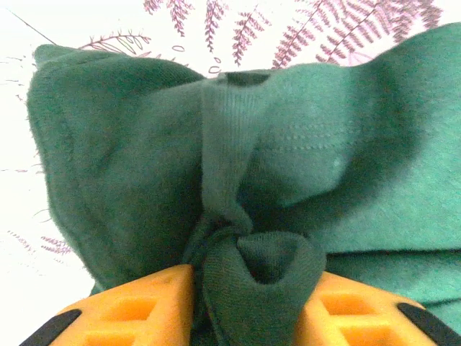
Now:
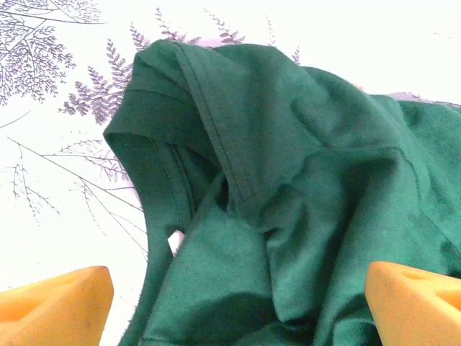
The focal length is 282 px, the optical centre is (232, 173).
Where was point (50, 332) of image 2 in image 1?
on the gripper
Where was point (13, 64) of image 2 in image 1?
out of view
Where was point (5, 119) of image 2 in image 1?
out of view
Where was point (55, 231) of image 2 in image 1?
hidden
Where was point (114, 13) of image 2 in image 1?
out of view
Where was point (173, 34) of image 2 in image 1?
out of view
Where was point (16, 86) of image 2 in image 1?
out of view
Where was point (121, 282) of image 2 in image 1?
hidden
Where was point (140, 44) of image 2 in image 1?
out of view
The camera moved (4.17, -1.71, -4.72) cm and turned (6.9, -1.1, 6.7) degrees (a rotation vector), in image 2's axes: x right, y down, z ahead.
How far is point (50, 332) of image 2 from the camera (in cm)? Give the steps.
Match in image 1: it moves with the camera, so can't triangulate
Depth by eye ≈ 6.5 cm
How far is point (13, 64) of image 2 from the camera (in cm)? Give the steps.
Match in image 1: out of view, so can't triangulate
Depth by eye ≈ 16.3 cm
